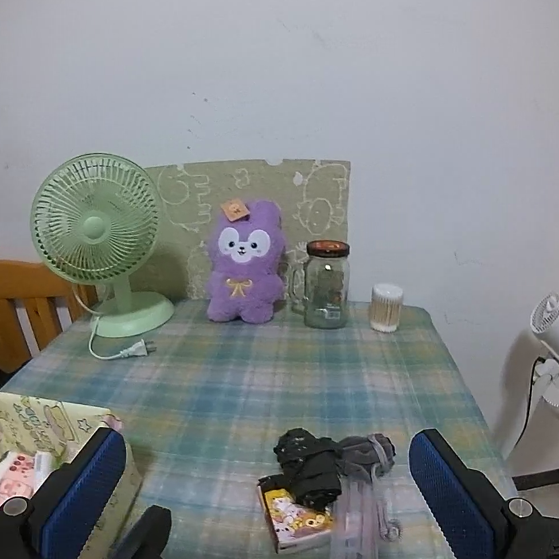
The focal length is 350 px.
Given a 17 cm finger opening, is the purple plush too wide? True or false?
false
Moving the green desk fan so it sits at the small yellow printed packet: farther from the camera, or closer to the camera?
closer
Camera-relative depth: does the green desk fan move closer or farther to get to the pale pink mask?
closer
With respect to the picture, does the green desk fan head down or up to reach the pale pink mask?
down
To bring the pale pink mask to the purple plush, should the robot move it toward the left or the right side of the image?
left
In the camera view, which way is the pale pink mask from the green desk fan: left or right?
right
